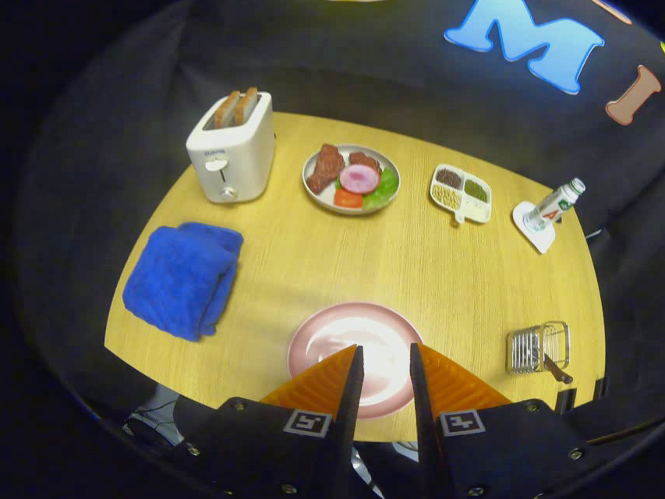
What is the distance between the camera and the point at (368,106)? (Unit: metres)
0.608

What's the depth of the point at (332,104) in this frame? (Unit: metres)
0.630

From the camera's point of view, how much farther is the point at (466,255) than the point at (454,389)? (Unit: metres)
0.391

